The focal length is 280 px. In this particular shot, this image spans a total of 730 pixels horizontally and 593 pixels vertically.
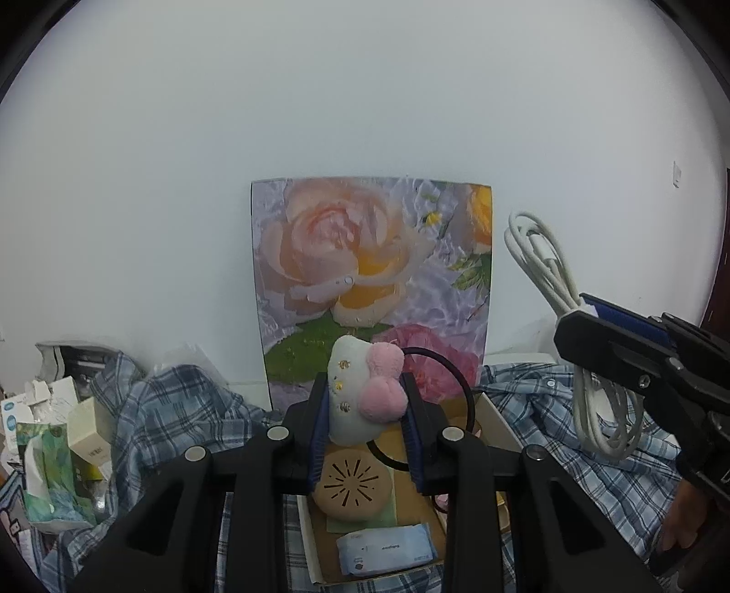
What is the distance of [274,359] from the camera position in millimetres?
324

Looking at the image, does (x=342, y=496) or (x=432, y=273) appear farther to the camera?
(x=432, y=273)

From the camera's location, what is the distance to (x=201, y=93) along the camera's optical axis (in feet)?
0.709

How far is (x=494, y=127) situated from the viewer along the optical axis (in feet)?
0.975

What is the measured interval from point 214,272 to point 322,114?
0.231 metres

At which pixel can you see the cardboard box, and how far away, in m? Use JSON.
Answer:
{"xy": [497, 420], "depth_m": 0.294}

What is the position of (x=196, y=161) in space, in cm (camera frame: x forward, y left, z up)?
(25.4, 19.8, 17.2)

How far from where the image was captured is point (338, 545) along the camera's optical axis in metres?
0.176

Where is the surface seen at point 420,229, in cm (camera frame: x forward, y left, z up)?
(31.4, -6.5, 9.1)

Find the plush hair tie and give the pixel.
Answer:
(361,388)

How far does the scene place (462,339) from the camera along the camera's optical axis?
1.162 feet

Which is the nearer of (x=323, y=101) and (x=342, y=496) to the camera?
(x=342, y=496)

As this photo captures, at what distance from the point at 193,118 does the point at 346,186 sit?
212mm

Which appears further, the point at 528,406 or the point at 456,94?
the point at 528,406

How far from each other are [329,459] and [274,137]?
1.154ft

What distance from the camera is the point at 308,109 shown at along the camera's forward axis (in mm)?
257

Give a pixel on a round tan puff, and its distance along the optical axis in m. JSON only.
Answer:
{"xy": [351, 485], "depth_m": 0.232}

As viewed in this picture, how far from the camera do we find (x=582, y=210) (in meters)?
0.379

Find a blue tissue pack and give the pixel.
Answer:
(385,553)

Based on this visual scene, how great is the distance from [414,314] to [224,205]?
0.264m

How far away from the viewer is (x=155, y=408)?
0.234 meters
